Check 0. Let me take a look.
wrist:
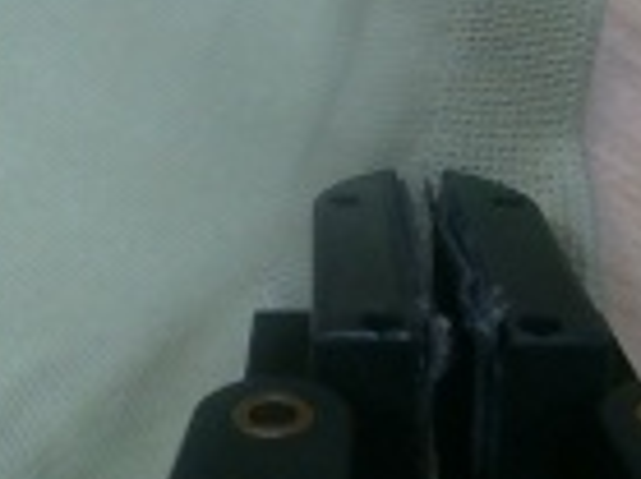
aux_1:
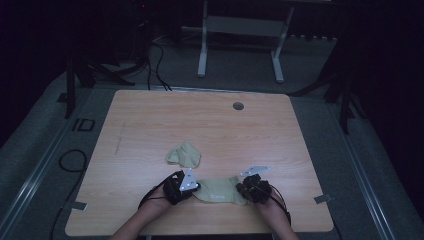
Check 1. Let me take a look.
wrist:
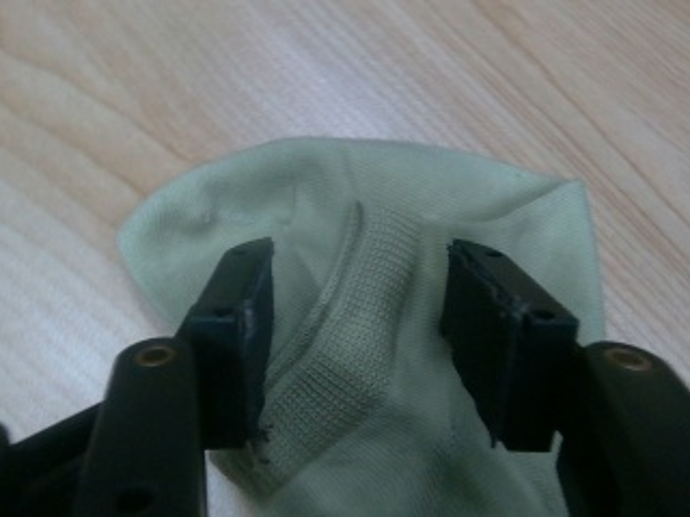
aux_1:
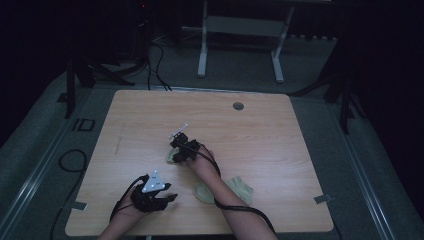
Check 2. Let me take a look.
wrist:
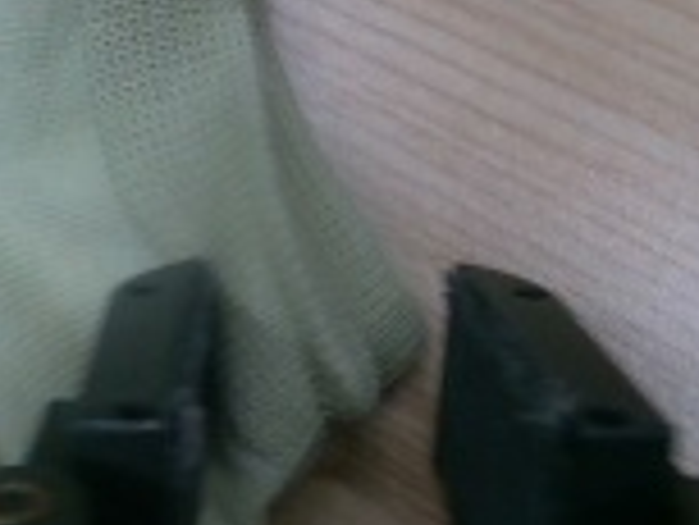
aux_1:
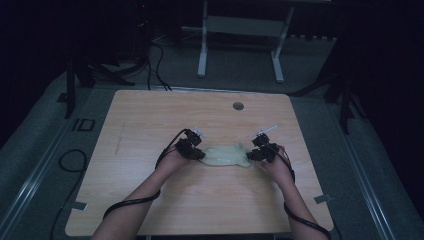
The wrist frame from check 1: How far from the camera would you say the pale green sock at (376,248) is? About 9.2 centimetres from the camera.
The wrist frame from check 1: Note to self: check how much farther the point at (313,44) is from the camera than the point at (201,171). 3.0 centimetres behind.
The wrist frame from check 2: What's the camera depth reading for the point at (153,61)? I'd estimate 9.9 centimetres.
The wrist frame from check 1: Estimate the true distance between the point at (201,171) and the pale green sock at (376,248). About 3.9 centimetres.
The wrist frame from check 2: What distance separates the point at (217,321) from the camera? About 9.3 centimetres from the camera.
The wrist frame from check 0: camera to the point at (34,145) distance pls Maybe 12.0 centimetres.
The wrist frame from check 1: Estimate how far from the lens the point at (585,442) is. 6.5 centimetres, roughly.
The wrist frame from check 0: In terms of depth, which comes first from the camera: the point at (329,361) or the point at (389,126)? The closer one is the point at (329,361).
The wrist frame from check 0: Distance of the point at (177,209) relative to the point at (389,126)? Around 2.4 centimetres, point to point.
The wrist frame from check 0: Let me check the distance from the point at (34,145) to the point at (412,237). roughly 5.4 centimetres
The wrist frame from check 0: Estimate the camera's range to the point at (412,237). The point at (412,237) sits about 8.9 centimetres away.
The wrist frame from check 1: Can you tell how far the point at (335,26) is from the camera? 12.7 centimetres, roughly.
